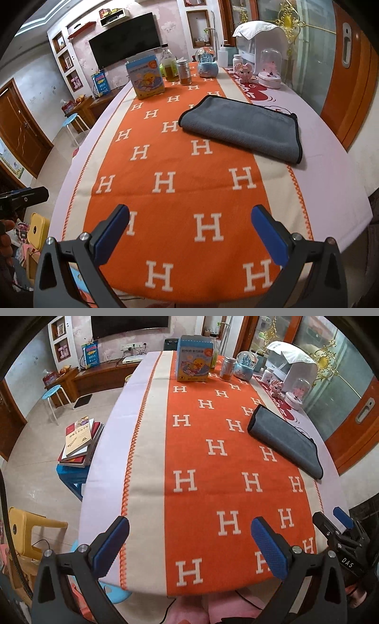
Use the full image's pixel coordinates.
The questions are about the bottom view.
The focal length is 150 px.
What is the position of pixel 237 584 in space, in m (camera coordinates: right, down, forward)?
(0.091, 0.199, 0.206)

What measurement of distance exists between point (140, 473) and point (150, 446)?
0.068m

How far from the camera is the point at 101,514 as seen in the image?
0.240 m

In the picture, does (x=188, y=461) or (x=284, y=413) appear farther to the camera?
(x=284, y=413)

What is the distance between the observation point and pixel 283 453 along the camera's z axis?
13.94 inches

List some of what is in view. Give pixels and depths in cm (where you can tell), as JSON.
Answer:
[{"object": "blue stool", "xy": [52, 391]}, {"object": "low wooden cabinet", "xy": [99, 378], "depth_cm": 142.5}, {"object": "pale tiled floor", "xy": [35, 439]}]

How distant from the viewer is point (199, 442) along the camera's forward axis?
33.9 cm

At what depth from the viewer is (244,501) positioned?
0.284m

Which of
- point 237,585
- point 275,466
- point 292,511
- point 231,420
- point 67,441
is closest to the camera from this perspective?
point 237,585

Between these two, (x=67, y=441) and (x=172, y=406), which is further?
(x=67, y=441)

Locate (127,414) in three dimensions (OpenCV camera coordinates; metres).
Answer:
(-0.173, -0.180, 0.367)

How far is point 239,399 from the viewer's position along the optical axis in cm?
46.2

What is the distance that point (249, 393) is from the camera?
0.502 meters

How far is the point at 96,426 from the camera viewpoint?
594 mm

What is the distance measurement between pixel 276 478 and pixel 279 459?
2.80 inches

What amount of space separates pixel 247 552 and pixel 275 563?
0.659 feet

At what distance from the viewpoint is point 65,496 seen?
948 mm

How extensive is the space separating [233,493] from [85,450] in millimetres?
614
